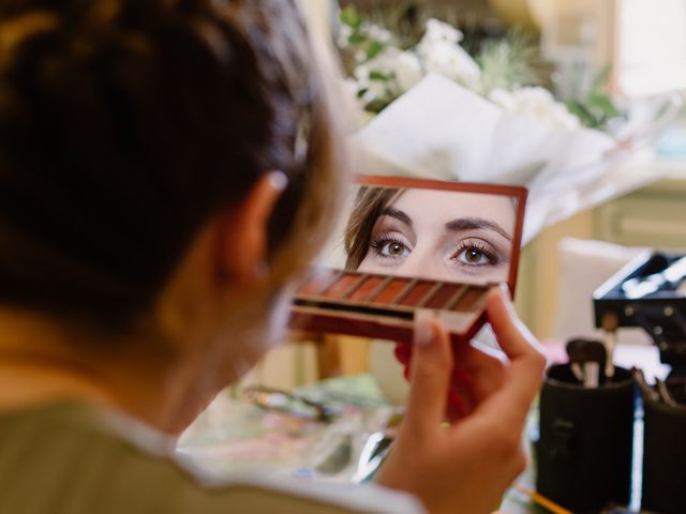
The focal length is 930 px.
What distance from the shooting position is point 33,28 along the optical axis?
0.46 meters

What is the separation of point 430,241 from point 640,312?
11.8 inches

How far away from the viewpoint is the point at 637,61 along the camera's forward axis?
286 cm

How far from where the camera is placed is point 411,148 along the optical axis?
999mm

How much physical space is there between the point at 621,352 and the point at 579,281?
0.36 metres

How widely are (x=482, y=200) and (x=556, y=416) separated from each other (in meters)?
0.31

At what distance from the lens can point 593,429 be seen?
103cm

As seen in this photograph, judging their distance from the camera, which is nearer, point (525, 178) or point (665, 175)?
point (525, 178)

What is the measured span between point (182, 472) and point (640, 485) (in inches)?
30.3

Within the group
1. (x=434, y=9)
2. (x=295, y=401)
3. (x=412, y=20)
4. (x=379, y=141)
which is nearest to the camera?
(x=379, y=141)

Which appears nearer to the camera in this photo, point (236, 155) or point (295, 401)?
point (236, 155)

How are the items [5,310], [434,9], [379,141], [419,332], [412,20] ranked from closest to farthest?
[5,310] → [419,332] → [379,141] → [412,20] → [434,9]

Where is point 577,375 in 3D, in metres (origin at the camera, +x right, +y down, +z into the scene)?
(0.28, 0.14, 1.11)

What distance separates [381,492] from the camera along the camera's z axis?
0.50 m

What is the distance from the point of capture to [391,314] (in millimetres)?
733

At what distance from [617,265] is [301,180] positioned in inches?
56.7

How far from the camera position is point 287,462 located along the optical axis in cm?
122

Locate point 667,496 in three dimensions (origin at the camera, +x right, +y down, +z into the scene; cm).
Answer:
(35, 26, 101)

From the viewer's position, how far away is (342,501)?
475 mm

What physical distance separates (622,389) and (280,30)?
26.6 inches

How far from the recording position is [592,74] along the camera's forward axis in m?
2.69

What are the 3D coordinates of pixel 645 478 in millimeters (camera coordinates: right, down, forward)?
(334, 244, 1029)

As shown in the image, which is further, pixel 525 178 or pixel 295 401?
pixel 295 401
